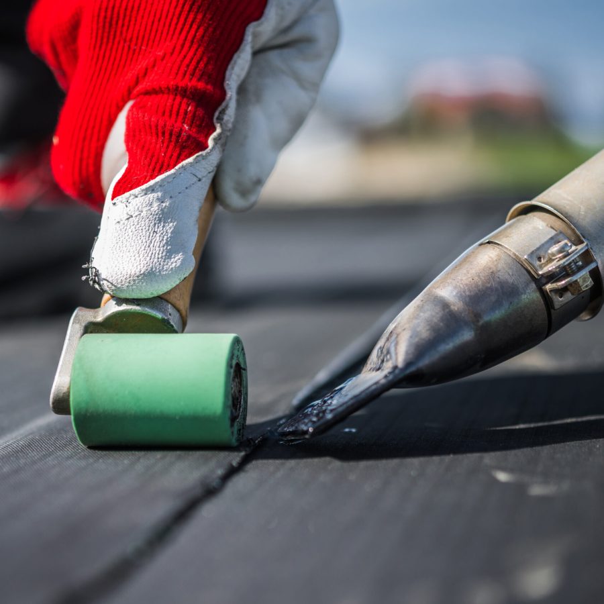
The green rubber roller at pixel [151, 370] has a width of 5cm.
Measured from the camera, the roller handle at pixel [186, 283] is 32cm away.
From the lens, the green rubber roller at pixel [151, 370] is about 29cm away.
